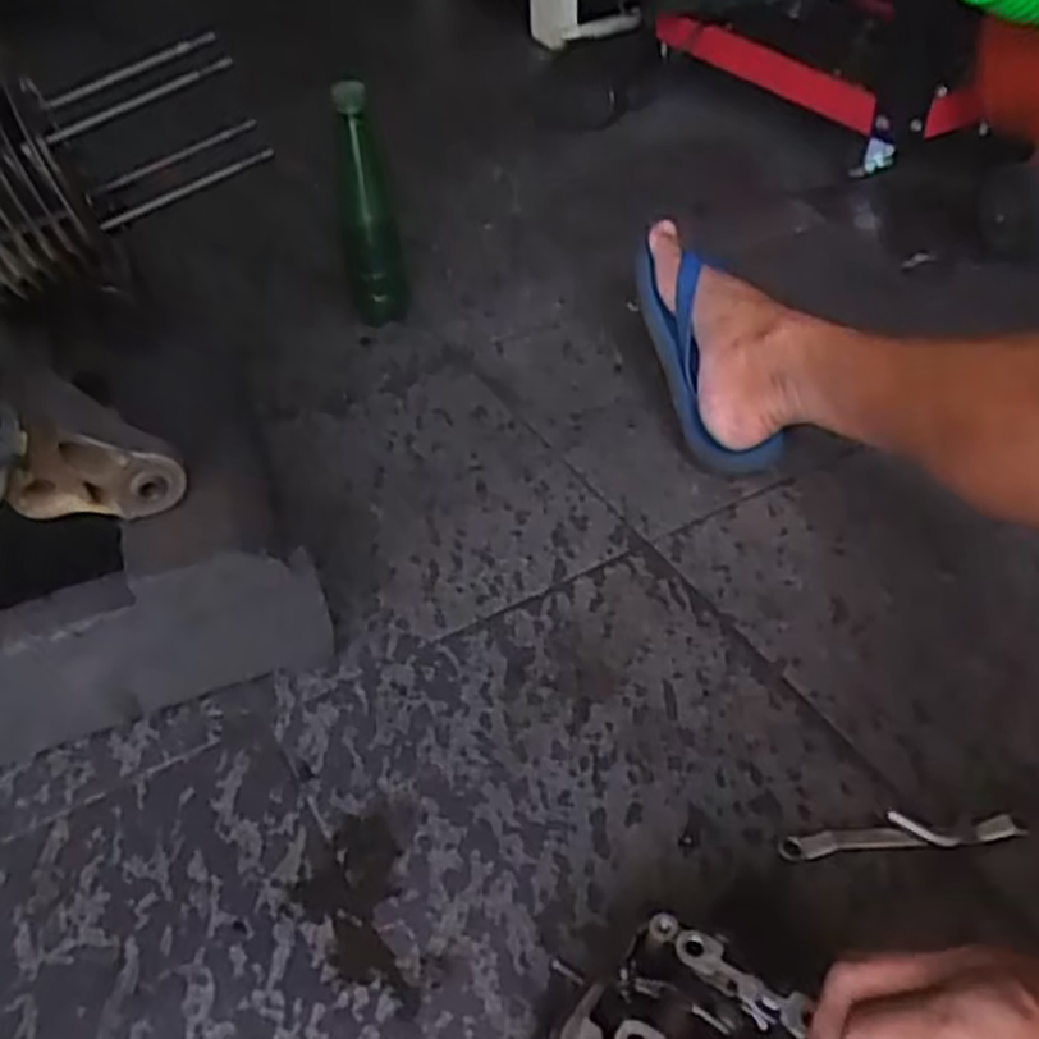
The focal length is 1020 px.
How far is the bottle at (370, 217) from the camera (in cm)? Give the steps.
Edges: (341, 81), (385, 323)
True size parallel to the image plane ≈ 22.8 cm
Size in pixels = √((385 − 341)² + (323 − 81)²) = 246 px
Depth = focal length × true size ÷ size in pixels = 1020 × 22.8 ÷ 246 = 94.5 cm
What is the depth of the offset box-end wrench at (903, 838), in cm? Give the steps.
Edges: (778, 844), (1019, 824)
True size parallel to the image plane ≈ 13.6 cm
Size in pixels = √((1019 − 778)² + (844 − 824)²) = 242 px
Depth = focal length × true size ÷ size in pixels = 1020 × 13.6 ÷ 242 = 57.3 cm
